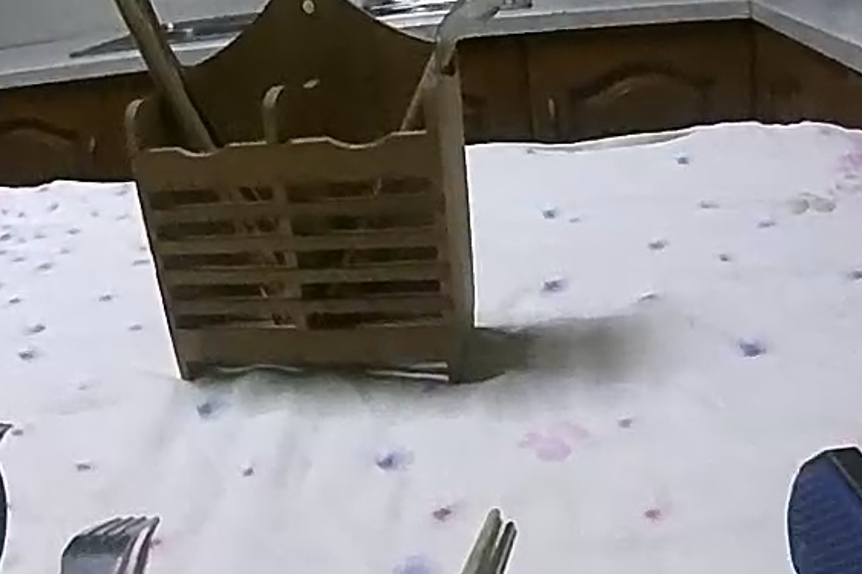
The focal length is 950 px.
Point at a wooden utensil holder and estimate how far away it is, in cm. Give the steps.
Location: (323, 250)
Edge pixels: (138, 192), (464, 170)
Apparent size = sqrt((464 - 138)**2 + (192 - 170)**2) = 327 px
True size ~ 15.7 cm
Distance = focal length * true size / apparent size = 950 * 15.7 / 327 = 45.6 cm
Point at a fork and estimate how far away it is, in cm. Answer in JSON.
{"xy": [103, 560], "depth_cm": 31.6}
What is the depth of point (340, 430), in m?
0.400
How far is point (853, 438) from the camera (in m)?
0.332
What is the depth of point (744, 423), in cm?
35.9
